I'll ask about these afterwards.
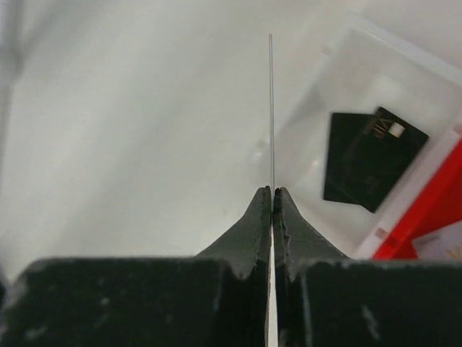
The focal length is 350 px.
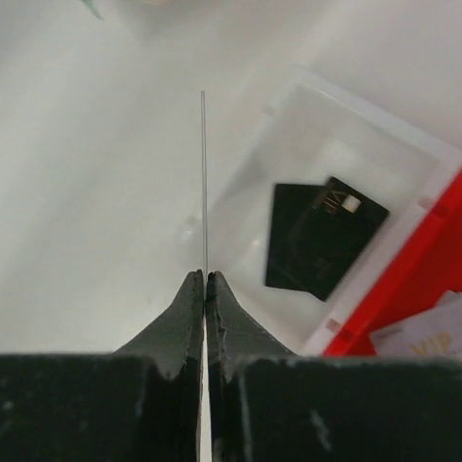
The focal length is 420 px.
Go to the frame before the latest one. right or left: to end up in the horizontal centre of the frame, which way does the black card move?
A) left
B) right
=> A
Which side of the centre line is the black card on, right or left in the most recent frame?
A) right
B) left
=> A
